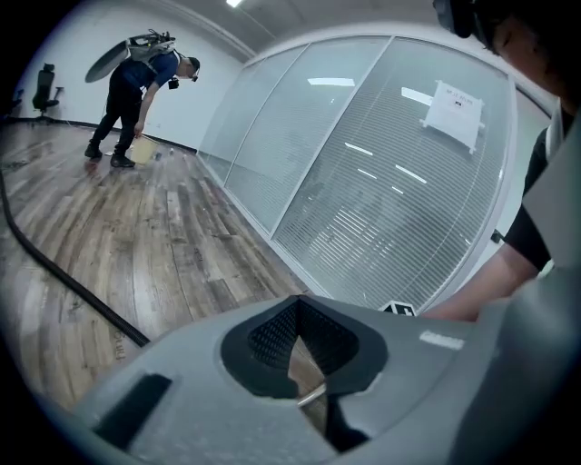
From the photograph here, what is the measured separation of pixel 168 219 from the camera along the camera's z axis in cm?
70.8

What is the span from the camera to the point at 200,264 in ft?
2.016

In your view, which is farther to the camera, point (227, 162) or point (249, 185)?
point (227, 162)

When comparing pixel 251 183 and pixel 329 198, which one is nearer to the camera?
pixel 329 198

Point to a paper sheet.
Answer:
(457, 111)

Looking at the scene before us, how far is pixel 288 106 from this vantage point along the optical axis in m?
1.098

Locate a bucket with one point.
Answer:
(145, 148)

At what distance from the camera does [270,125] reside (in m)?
1.231

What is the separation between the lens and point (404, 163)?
0.642m

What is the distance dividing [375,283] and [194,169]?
8.596 ft

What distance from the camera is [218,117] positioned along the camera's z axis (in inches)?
82.40

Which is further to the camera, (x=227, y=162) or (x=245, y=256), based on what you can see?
(x=227, y=162)

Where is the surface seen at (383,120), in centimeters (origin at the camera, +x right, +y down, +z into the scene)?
(58.4, -75.2, 66.8)

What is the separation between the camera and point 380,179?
0.733 meters

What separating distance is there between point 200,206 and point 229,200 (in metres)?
0.476

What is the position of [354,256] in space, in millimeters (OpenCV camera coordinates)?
(373, 148, 829)

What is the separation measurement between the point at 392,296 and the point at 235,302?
868 millimetres

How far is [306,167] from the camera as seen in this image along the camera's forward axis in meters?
1.008

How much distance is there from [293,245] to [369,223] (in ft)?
1.888
